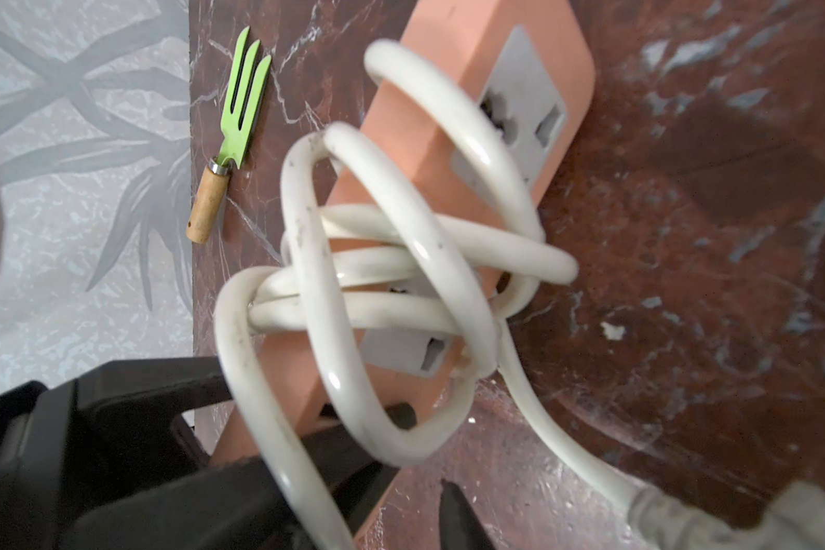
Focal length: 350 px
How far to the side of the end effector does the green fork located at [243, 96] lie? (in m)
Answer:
0.117 metres left
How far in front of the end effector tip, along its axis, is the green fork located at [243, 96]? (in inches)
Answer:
10.6 inches
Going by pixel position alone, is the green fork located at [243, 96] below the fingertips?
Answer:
no
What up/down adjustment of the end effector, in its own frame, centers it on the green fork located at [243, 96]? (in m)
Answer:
0.097 metres up
